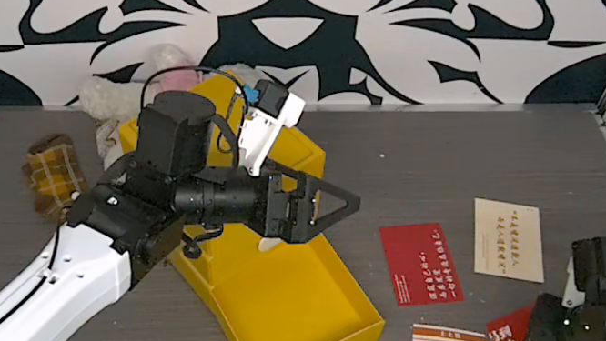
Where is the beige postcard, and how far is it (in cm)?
(508, 246), 105.1 cm
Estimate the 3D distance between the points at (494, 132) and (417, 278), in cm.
38.4
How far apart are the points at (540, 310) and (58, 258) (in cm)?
56.9
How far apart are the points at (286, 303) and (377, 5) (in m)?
0.499
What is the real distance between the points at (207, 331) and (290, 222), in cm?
36.9
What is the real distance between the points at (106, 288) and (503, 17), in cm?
86.8
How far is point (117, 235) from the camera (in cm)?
55.8
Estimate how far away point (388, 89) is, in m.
1.247
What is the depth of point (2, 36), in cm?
114.4
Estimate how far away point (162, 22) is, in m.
1.134
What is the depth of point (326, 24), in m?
1.146
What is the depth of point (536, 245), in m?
1.040
